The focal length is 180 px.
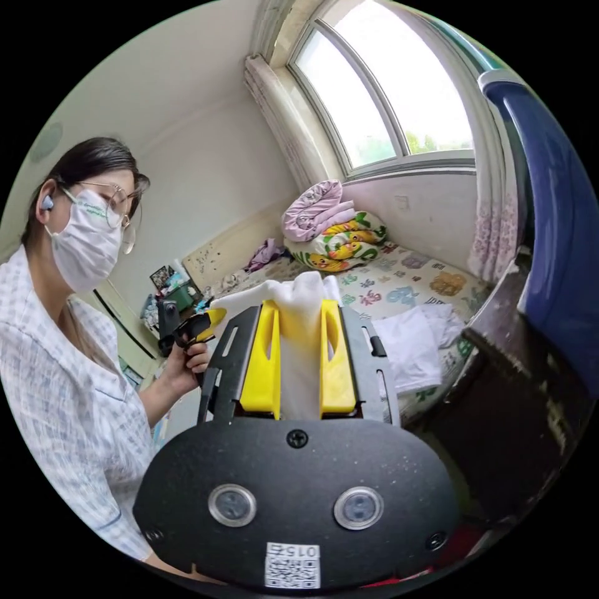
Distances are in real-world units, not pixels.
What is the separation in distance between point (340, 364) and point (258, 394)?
0.04 m

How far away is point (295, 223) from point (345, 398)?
120.0cm

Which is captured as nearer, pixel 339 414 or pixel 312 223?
pixel 339 414

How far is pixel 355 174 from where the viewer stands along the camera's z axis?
1283mm

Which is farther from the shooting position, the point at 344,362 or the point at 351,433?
the point at 344,362

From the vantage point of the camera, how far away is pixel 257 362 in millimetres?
75

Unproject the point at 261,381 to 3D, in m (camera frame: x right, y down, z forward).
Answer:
(-0.017, 0.032, 0.068)

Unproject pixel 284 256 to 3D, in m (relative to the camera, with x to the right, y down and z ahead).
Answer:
(-0.148, -0.405, 1.465)

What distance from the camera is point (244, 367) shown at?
72 millimetres

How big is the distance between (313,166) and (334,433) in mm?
1761

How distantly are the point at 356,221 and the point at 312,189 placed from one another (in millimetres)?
376

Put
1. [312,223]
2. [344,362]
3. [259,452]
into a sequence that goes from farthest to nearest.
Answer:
[312,223]
[344,362]
[259,452]

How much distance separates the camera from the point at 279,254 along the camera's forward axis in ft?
5.14

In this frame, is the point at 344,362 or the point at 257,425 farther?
the point at 344,362

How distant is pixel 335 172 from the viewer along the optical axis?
132.7 cm

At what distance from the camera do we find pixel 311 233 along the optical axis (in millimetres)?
1107

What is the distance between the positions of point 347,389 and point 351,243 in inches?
46.40

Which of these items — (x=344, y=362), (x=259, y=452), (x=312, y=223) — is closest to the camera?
(x=259, y=452)

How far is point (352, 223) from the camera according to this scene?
3.735 ft

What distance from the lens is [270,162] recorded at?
163.0 centimetres

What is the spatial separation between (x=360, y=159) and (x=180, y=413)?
2142 mm

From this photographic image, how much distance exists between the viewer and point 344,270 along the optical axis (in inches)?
46.54

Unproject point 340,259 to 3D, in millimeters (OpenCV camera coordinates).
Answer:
(259, -300, 1137)
